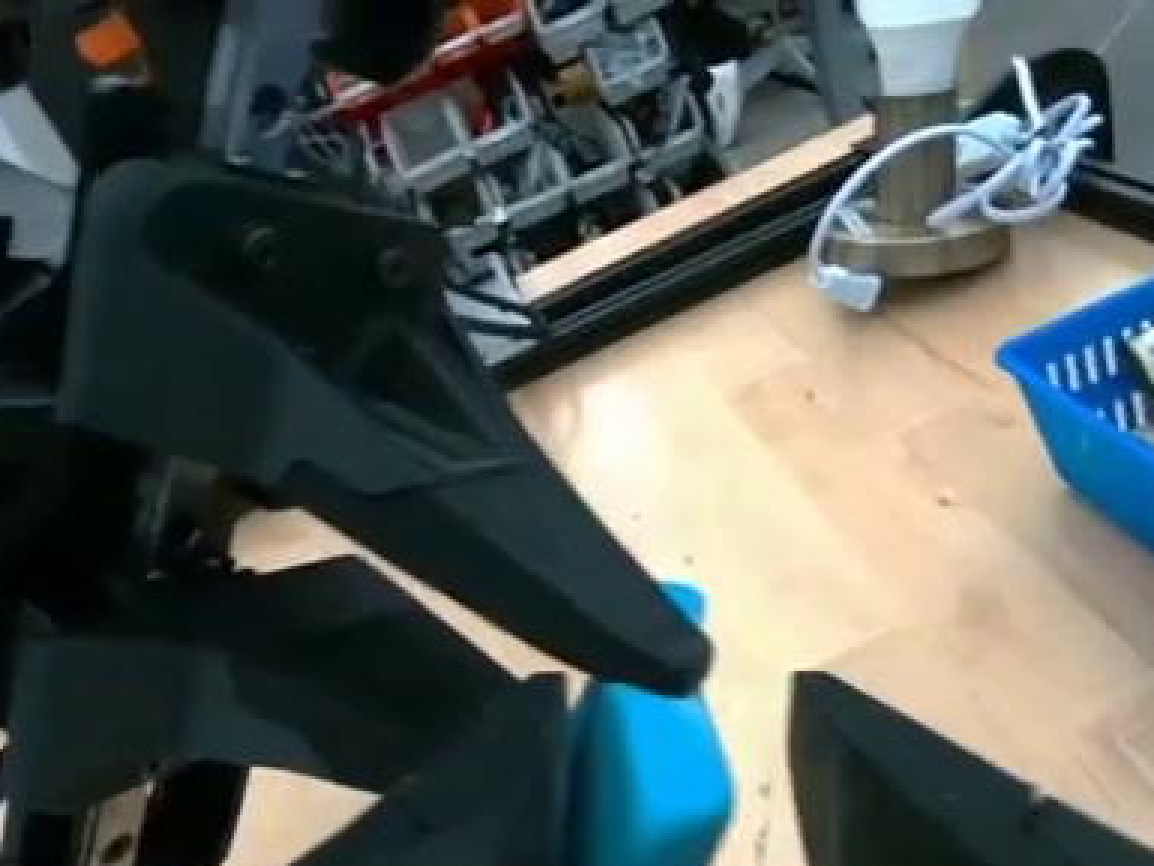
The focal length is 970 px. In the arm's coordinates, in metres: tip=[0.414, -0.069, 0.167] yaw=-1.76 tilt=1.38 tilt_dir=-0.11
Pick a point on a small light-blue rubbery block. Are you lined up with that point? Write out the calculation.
Small light-blue rubbery block: pixel (639, 810)
Spot straight below the gripper: (677, 712)
Error right in the image ~ -0.002 m
Error up in the image ~ -0.022 m
Image right, in the arm's axes = (cos(yaw), sin(yaw)) = (cos(-1.76), sin(-1.76)) = (-0.188, -0.982)
Image up, in the arm's axes = (-sin(yaw), cos(yaw)) = (0.982, -0.188)
Move = error right * image right + error up * image up = -0.002 * (-0.188, -0.982) + (-0.022) * (0.982, -0.188) = (-0.021, 0.006) m
Target = tip + move = (0.414, -0.069) + (-0.021, 0.006) = (0.393, -0.063) m
Distance to move = sqrt((-0.021)**2 + 0.006**2) = 0.022 m
Lined up (within 0.02 m)? 0.022 >= 0.02, so no
